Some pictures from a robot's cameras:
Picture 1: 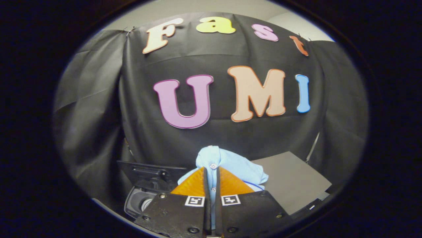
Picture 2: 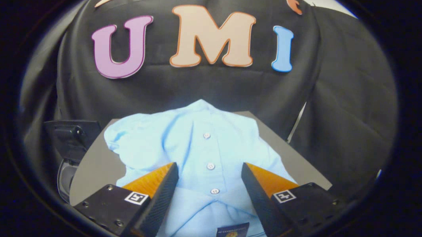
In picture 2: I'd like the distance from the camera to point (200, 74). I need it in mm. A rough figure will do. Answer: Somewhere near 481 mm.
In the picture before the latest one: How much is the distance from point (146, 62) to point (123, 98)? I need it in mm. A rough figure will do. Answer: Approximately 256 mm.
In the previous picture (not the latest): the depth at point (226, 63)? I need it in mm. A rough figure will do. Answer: Point (226, 63) sits about 434 mm away.
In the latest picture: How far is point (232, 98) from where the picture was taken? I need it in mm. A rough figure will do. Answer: The camera is 571 mm from point (232, 98).
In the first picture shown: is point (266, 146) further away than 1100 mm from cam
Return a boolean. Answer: false
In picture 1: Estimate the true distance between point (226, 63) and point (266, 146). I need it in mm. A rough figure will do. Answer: Approximately 580 mm.
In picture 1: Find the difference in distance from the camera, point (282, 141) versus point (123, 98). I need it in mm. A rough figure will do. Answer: 174 mm.
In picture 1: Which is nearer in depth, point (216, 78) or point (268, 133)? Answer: Closer: point (216, 78)
